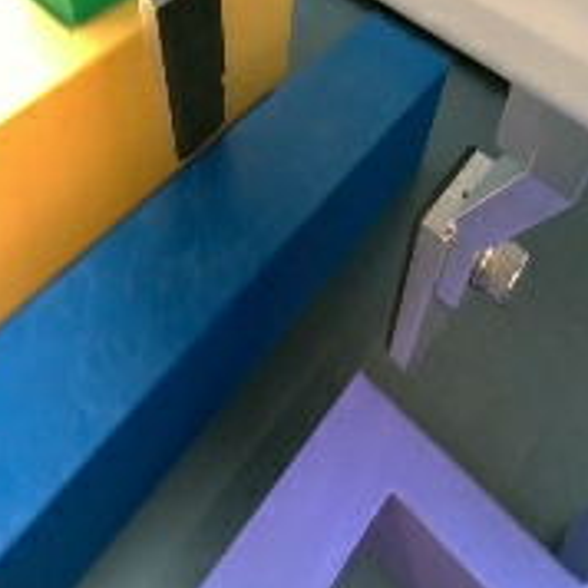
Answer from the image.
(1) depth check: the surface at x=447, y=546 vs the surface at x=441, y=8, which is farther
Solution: Probably the surface at x=447, y=546.
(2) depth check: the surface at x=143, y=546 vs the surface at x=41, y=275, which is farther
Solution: Probably the surface at x=41, y=275.
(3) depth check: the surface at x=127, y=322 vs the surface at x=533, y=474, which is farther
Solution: Probably the surface at x=533, y=474.
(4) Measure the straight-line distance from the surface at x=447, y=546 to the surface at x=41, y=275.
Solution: The distance is about 5.4 inches.
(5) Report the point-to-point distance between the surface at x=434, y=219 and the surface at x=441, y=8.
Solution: About 2.0 inches, straight-line.
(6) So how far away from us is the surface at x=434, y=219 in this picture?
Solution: I'd estimate 4.6 inches.
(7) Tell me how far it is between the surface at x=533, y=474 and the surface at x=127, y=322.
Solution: Estimated: 5.0 inches.
